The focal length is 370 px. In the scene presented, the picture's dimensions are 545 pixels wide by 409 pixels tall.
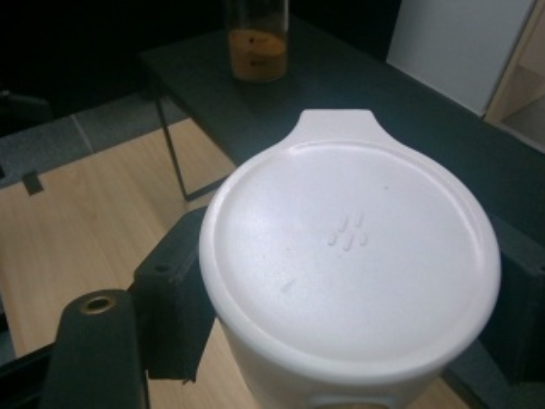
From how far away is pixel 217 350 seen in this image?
0.493 metres

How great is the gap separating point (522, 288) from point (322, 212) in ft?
0.144

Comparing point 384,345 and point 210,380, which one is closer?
point 384,345

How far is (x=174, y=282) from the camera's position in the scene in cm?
7.3

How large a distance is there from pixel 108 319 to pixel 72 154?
71.57 inches

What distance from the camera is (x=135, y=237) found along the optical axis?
2.039 ft

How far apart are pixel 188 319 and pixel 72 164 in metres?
0.762

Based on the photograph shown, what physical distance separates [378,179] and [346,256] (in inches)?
0.93

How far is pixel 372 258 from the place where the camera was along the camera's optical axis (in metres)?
0.075

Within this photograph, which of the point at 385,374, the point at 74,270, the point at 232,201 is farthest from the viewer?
the point at 74,270

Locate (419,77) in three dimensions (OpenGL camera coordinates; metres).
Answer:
(0.813, 0.700, -1.976)

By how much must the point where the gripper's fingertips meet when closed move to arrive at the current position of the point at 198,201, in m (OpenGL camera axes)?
(-0.148, 0.011, -0.558)

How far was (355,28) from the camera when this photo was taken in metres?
1.528

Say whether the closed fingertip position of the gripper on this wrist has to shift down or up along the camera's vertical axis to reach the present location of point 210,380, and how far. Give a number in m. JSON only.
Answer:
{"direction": "down", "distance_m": 0.214}

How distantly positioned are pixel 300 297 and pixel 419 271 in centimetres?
2.5

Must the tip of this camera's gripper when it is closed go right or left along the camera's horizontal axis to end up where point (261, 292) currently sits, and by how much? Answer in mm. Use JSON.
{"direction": "left", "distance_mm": 20}

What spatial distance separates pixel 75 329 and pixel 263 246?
3.6 cm

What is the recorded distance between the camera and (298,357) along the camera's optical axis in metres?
0.064

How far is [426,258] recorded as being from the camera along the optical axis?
74 millimetres

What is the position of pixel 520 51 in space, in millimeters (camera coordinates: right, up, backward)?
(1062, 655, -1494)

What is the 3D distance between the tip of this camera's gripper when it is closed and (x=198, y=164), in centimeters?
64.9

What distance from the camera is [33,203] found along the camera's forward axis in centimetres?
67.4

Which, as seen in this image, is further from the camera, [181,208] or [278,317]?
[181,208]

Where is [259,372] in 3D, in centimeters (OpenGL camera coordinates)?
(-0.2, -3.3, -7.3)

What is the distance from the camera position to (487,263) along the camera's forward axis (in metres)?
0.072

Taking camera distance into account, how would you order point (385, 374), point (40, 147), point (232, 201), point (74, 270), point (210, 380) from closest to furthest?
point (385, 374) → point (232, 201) → point (210, 380) → point (74, 270) → point (40, 147)

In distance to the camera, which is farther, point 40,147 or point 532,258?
point 40,147
